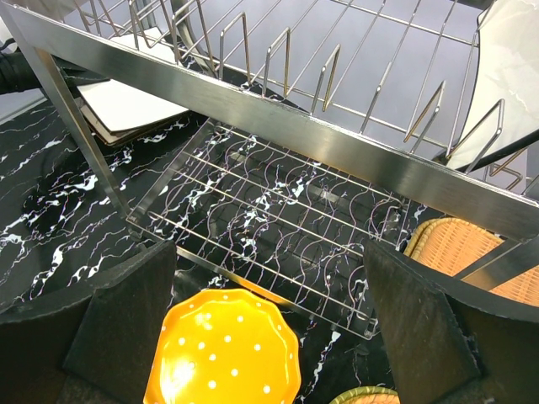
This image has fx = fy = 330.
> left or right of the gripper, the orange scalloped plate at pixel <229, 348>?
left
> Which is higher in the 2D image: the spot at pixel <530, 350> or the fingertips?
the fingertips
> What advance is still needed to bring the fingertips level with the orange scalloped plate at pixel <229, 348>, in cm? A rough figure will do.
approximately 5 cm
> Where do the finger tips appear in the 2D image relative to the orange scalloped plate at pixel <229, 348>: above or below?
above
